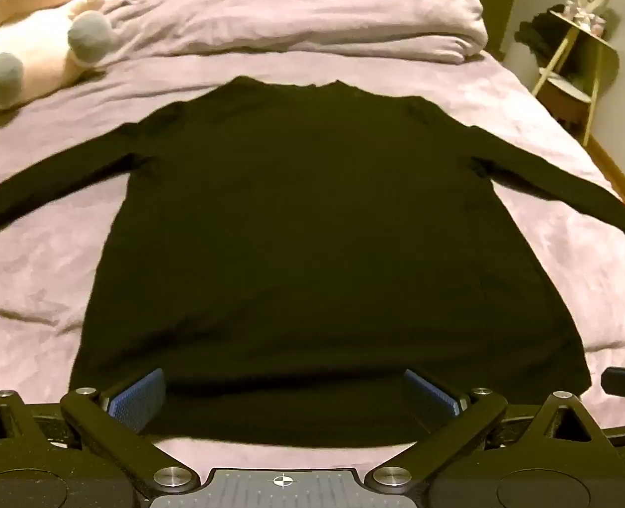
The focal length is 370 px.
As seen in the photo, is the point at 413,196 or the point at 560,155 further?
the point at 560,155

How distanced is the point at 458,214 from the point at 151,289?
12.86 inches

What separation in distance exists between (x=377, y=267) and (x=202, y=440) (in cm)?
20.9

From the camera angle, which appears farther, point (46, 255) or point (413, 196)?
point (413, 196)

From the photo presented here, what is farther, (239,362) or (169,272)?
(169,272)

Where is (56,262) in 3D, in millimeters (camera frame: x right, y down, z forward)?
(-256, 5, 312)

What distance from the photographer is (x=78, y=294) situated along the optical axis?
296 mm

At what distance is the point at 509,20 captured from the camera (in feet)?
8.093

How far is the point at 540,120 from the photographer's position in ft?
2.137

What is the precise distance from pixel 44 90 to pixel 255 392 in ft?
2.402

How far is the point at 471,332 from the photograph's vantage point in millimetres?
303

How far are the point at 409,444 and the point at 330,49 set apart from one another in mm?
754

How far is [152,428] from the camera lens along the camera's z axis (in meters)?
0.236

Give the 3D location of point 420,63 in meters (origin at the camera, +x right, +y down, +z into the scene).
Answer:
(0.254, -0.437, 0.751)

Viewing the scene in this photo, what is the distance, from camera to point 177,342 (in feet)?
0.890

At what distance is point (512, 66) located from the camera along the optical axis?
2051 millimetres

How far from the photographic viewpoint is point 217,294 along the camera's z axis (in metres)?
0.297

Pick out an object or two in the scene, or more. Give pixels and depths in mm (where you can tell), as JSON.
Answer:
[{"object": "mauve cover", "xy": [7, 308], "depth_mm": 267}, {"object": "bunched duvet", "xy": [306, 10], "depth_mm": 730}, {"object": "small shelf stand", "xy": [579, 50]}]
